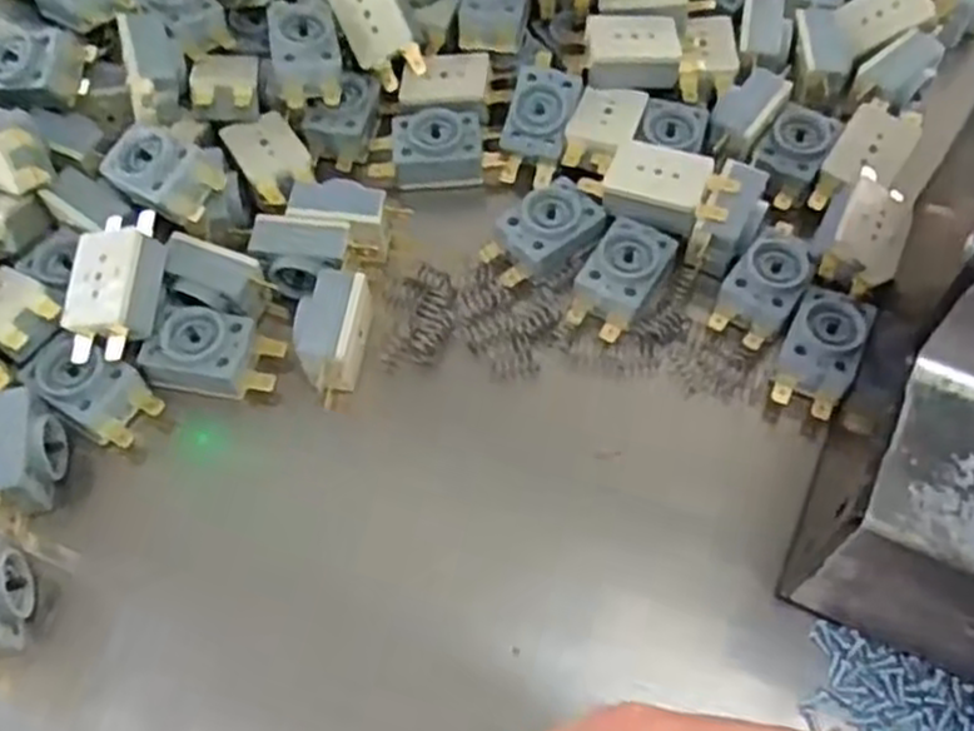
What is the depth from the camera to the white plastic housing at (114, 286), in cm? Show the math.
Edge pixels: (144, 210), (113, 362)
Real size across the view ~ 5.6 cm
Size in pixels = sqrt((144 - 113)**2 + (362 - 210)**2) = 155 px
Focal length ~ 920 px
Distance from the camera = focal length * real size / size in pixels = 920 * 5.6 / 155 = 33.2 cm
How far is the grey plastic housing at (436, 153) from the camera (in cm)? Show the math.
Edge pixels: (391, 150), (482, 150)
Real size across the view ~ 3.8 cm
Size in pixels = 482 - 391 = 91 px
Distance from the camera = focal length * real size / size in pixels = 920 * 3.8 / 91 = 38.4 cm
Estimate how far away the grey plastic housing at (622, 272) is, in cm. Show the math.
Edge pixels: (645, 224), (576, 325)
Real size across the view ~ 4.7 cm
Size in pixels = sqrt((645 - 576)**2 + (325 - 224)**2) = 122 px
Distance from the camera = focal length * real size / size in pixels = 920 * 4.7 / 122 = 35.4 cm
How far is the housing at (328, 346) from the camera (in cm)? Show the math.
Edge pixels: (357, 271), (327, 408)
Real size across the view ~ 5.2 cm
Size in pixels = sqrt((357 - 327)**2 + (408 - 271)**2) = 140 px
Distance from the camera = focal length * real size / size in pixels = 920 * 5.2 / 140 = 34.2 cm
